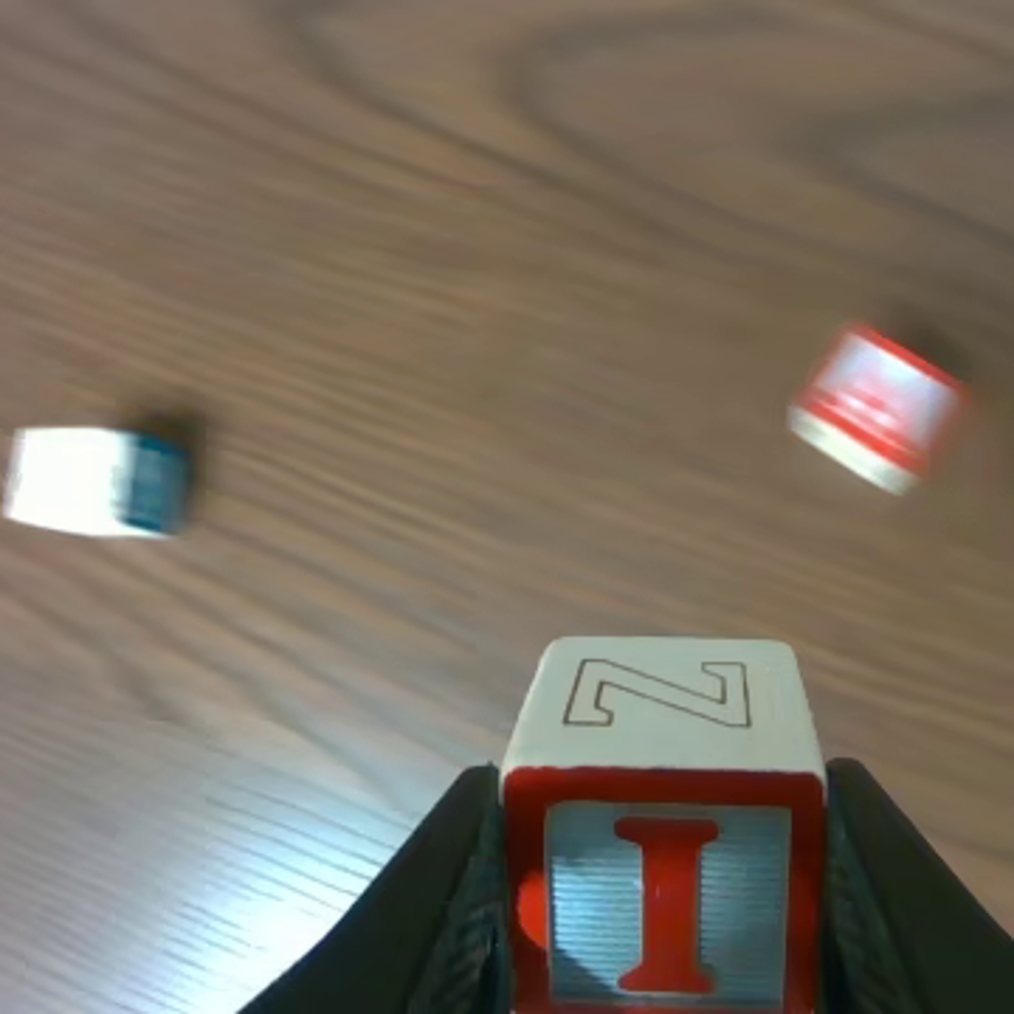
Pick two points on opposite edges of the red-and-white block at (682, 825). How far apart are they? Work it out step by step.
True size ≈ 2.8 cm
Endpoints: (505, 825), (823, 825)
Size in the image = 823 - 505 = 318 px
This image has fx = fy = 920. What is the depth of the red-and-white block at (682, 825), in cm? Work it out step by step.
Depth = focal length * true size / size in the image = 920 * 2.8 / 318 = 8.1 cm
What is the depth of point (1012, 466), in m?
0.275
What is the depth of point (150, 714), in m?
0.291
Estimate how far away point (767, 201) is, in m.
0.298
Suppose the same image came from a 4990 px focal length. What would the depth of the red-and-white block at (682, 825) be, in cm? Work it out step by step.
Depth = focal length * true size / size in the image = 4990 * 2.8 / 318 = 43.9 cm
